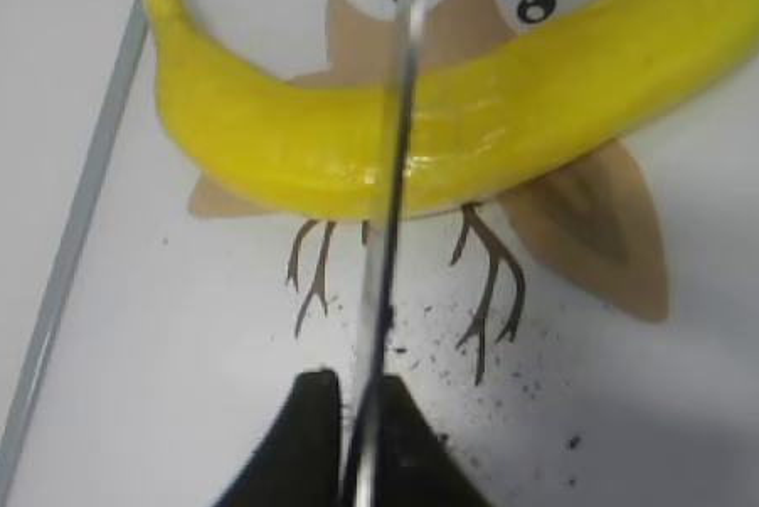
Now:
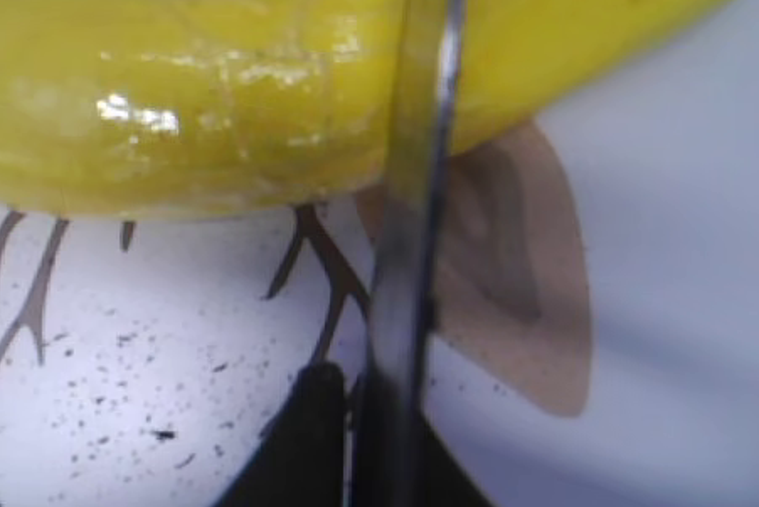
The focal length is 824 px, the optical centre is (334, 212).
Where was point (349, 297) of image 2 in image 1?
[501, 260]
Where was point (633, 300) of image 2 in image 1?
[696, 245]
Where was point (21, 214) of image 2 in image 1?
[307, 231]
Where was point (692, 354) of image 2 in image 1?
[744, 277]
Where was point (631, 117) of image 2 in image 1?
[682, 126]
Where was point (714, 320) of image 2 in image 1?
[758, 253]
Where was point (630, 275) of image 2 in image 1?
[692, 229]
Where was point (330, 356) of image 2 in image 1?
[494, 297]
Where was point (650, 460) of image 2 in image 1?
[720, 349]
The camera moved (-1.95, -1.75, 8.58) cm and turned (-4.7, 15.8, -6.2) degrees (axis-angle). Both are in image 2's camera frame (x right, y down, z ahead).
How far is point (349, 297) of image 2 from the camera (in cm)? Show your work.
Same point in image 1: (501, 260)
Lens distortion: small
Without the rotation = (501, 260) rotated by (4.7, -15.8, 6.2) degrees = (269, 197)
Parallax in y = 197 - 297 = -100 px
Pixels from centre = 197 - 212 = -15 px
Depth = (focal length * move down - pixels from centre * move ahead) / parallax = (824 * (-1.75) - (-15) * 8.58) / (-100) = (-1442 - (-128.7)) / (-100) = -1313.3 / (-100) = 13.1 cm
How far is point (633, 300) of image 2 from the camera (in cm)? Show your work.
Same point in image 1: (696, 245)
Lens distortion: small
Without the rotation = (696, 245) rotated by (4.7, -15.8, 6.2) degrees = (447, 201)
Parallax in x = 447 - 633 = -186 px
Pixels from centre = 447 - 334 = 113 px
Depth = (focal length * move right - pixels from centre * move ahead) / parallax = (824 * (-1.95) - 113 * 8.58) / (-186) = (-1606.8 - 969.54) / (-186) = -2576.34 / (-186) = 13.9 cm
